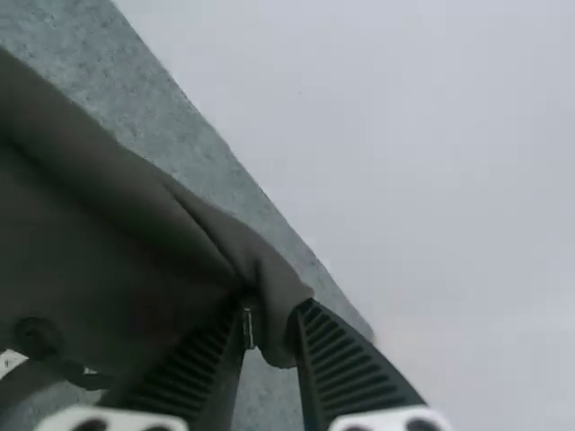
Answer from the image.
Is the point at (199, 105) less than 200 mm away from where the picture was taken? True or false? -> false
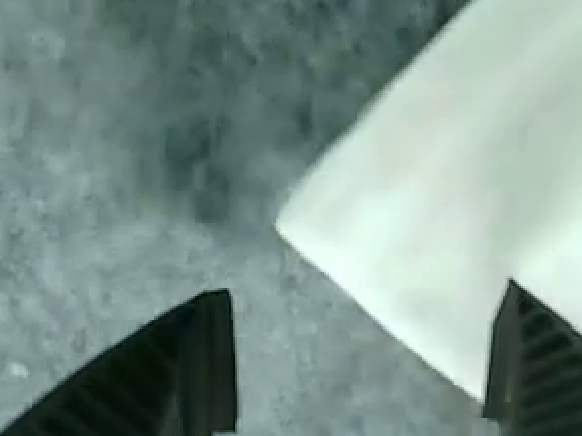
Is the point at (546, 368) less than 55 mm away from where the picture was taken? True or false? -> false
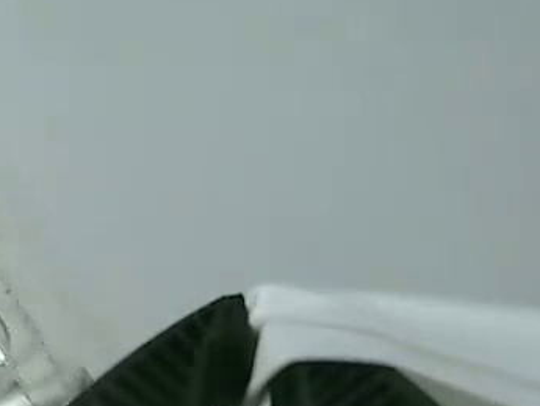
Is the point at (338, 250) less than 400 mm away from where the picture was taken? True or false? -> false
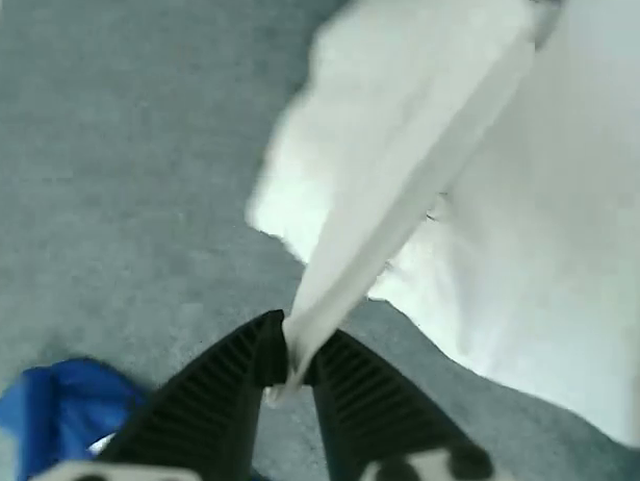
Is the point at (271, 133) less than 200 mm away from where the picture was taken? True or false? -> false
